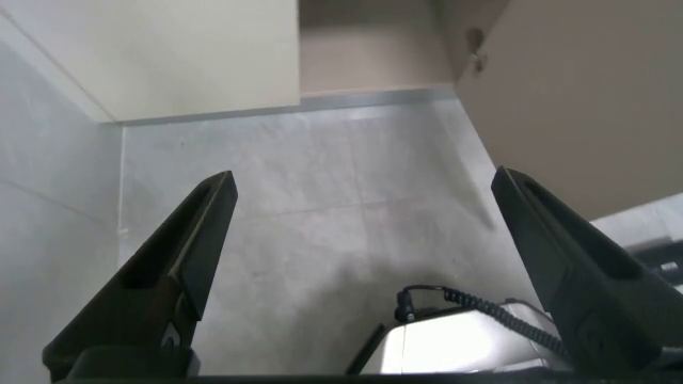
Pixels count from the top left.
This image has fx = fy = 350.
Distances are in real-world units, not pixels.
1. Measure how far point (655, 30) and point (553, 82) are from each other.
6.1 inches
2. Identify the one closer to the camera: point (114, 168) or point (655, 30).
Point (655, 30)
3. Which is farther from the spot the photo was taken from, point (553, 82) or point (120, 227)?
Point (120, 227)
